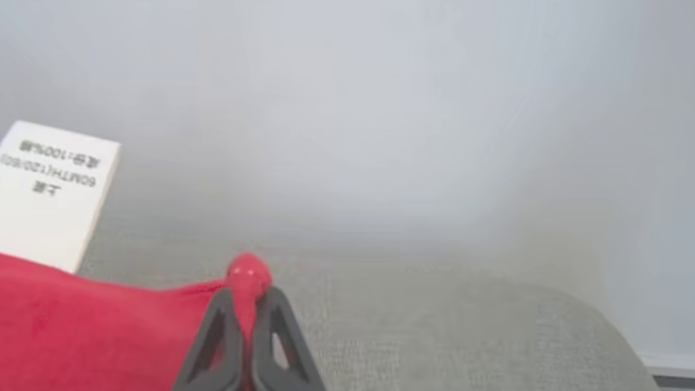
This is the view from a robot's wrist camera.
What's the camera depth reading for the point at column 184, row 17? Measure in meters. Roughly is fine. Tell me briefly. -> About 0.33 m from the camera.
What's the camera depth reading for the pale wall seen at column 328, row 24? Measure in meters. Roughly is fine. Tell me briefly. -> About 0.35 m from the camera.
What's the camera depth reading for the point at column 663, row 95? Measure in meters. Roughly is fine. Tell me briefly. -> About 0.42 m from the camera.
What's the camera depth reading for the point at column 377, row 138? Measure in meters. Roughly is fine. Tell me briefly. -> About 0.40 m from the camera.
